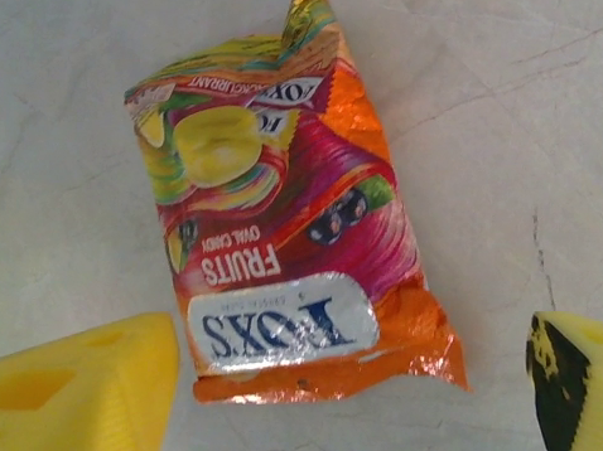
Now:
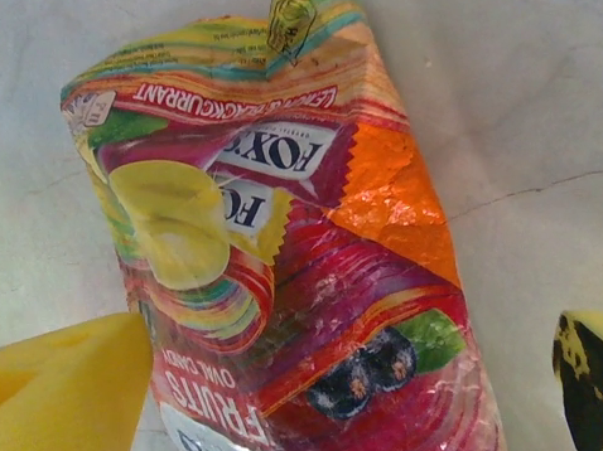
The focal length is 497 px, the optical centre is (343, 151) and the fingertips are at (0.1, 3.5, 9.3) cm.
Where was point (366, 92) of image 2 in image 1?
[339, 54]
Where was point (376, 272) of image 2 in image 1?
[345, 155]
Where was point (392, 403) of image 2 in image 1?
[355, 232]
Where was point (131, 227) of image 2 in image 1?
[181, 168]
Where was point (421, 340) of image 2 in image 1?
[371, 192]
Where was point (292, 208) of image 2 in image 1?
[299, 116]
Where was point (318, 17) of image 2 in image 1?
[313, 21]
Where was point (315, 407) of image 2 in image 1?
[310, 238]
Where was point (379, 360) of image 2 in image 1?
[347, 208]
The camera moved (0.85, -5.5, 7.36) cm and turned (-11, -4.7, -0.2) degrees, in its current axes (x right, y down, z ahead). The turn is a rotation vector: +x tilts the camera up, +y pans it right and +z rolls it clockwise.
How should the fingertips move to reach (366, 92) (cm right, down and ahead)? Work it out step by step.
Match in image 1: (339, 54)
Lens distortion: small
Without the rotation = (339, 54) rotated by (11, 4.7, 0.2) degrees = (381, -51)
Parallax in y = -51 - 92 = -143 px
Pixels from centre = -51 - 151 = -202 px
Depth = (focal length * move down - pixels from centre * move ahead) / parallax = (497 * (-5.5) - (-202) * 7.36) / (-143) = (-2733.5 - (-1486.72)) / (-143) = -1246.78 / (-143) = 8.7 cm
Right of the camera = (x - centre x) * depth / focal length = (366 - 343) * 8.7 / 497 = 0.4 cm
Down from the camera = (y - centre y) * depth / focal length = (92 - 151) * 8.7 / 497 = -1.0 cm
Offset = (right, down, depth) - fingertips = (0.4, -1.0, 8.7) - (0.1, 3.5, 9.3) = (0.3, -4.5, -0.6) cm
If I closed now, would that point be between the fingertips? no
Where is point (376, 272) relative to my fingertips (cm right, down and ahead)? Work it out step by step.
Match in image 1: (345, 155)
Lens distortion: small
Without the rotation = (345, 155) rotated by (11, 4.7, 0.2) degrees = (387, 58)
Parallax in y = 58 - 272 = -214 px
Pixels from centre = 58 - 151 = -93 px
Depth = (focal length * move down - pixels from centre * move ahead) / parallax = (497 * (-5.5) - (-93) * 7.36) / (-214) = (-2733.5 - (-684.48)) / (-214) = -2049.02 / (-214) = 9.6 cm
Right of the camera = (x - centre x) * depth / focal length = (376 - 343) * 9.6 / 497 = 0.6 cm
Down from the camera = (y - centre y) * depth / focal length = (272 - 151) * 9.6 / 497 = 2.3 cm
Offset = (right, down, depth) - fingertips = (0.6, 2.3, 9.6) - (0.1, 3.5, 9.3) = (0.5, -1.2, 0.3) cm
If I closed now, would that point be between the fingertips? maybe
